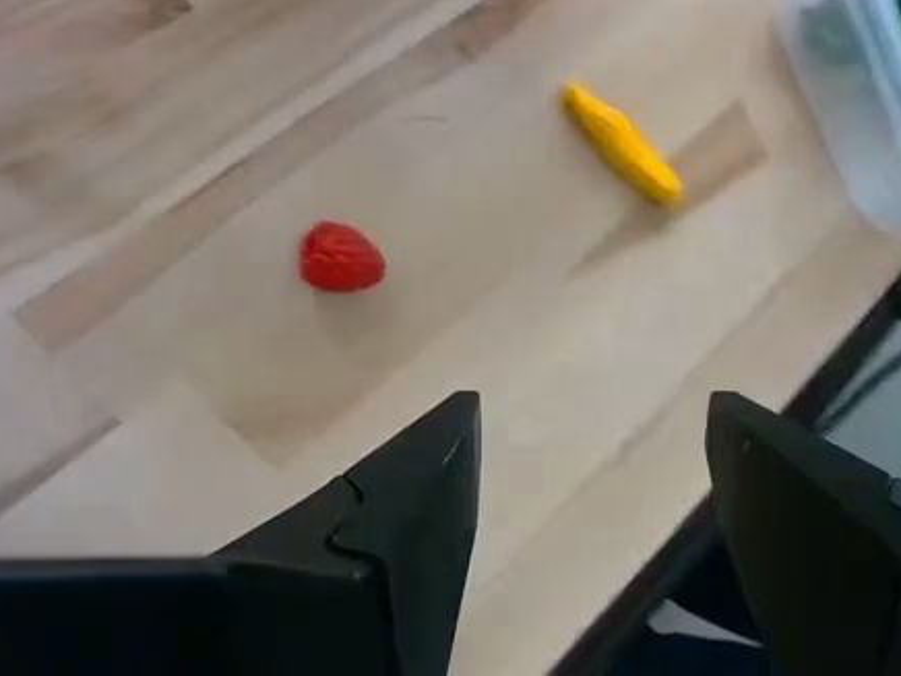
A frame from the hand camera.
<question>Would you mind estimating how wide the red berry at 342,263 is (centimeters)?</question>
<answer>Just about 2.6 centimeters.</answer>
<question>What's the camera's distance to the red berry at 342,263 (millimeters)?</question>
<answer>Roughly 217 millimeters from the viewpoint.</answer>
